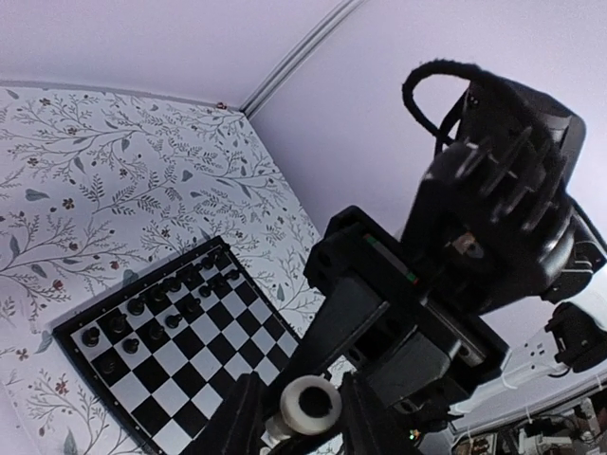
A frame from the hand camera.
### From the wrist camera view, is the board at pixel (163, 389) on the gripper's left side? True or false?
True

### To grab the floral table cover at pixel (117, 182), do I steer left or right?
Left

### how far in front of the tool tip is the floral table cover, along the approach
32.7 cm

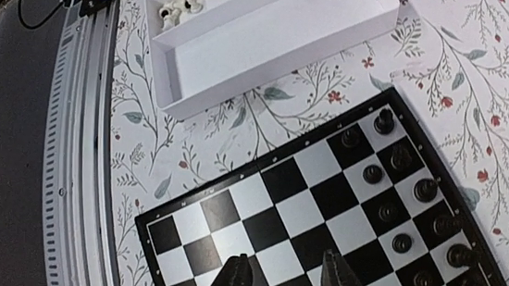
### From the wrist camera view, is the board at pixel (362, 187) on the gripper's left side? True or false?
False

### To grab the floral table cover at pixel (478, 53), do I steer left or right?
Right

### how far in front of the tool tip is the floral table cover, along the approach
21.4 cm

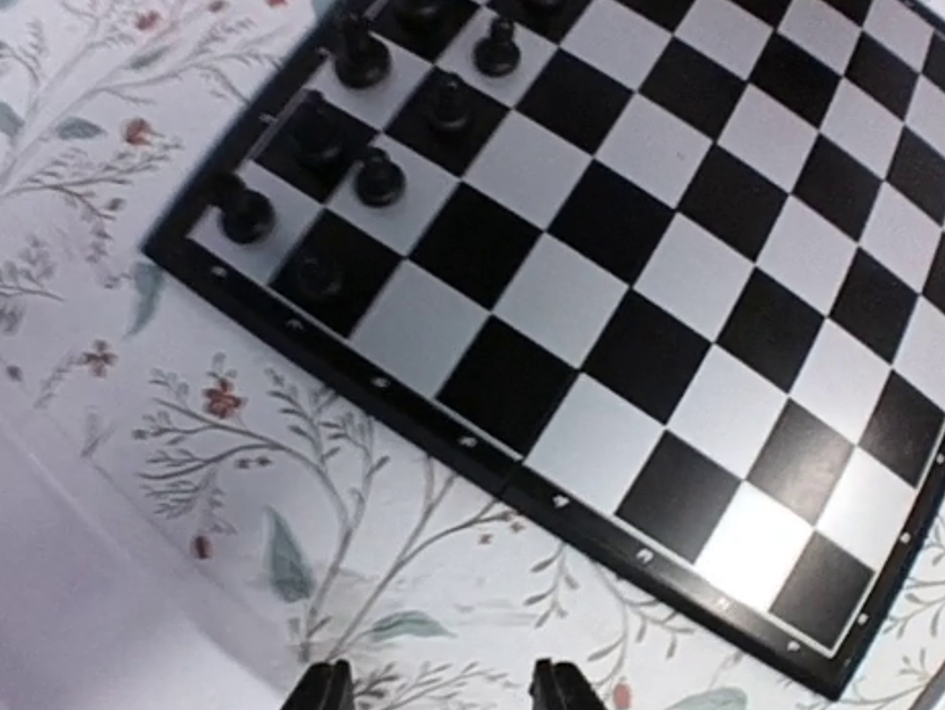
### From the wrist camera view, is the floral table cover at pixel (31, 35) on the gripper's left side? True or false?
True

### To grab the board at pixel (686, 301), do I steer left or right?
Right

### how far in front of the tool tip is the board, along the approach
13.5 cm

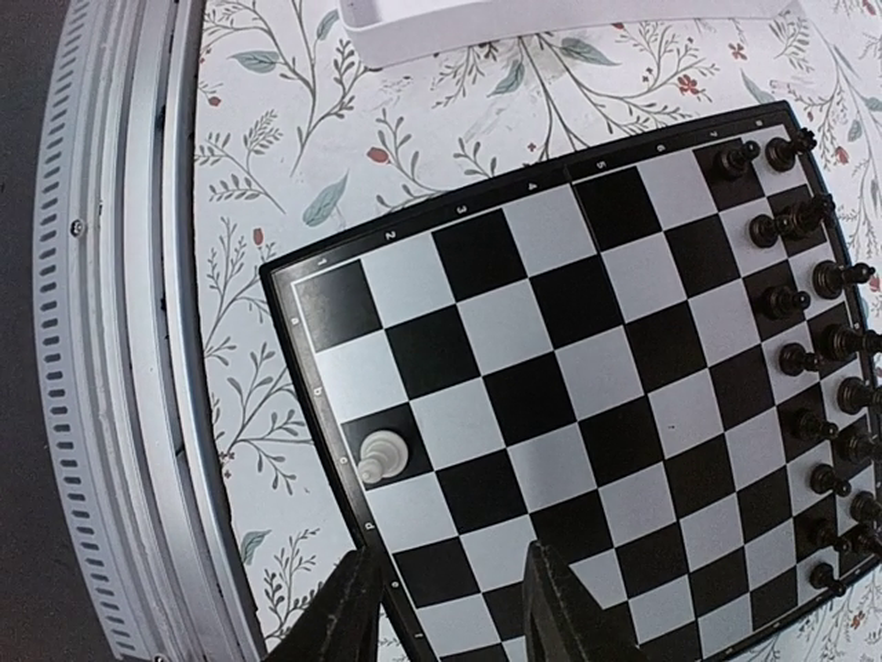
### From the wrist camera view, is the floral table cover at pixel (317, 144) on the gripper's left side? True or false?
True

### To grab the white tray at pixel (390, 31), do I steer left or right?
Left

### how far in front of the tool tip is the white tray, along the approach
16.5 cm

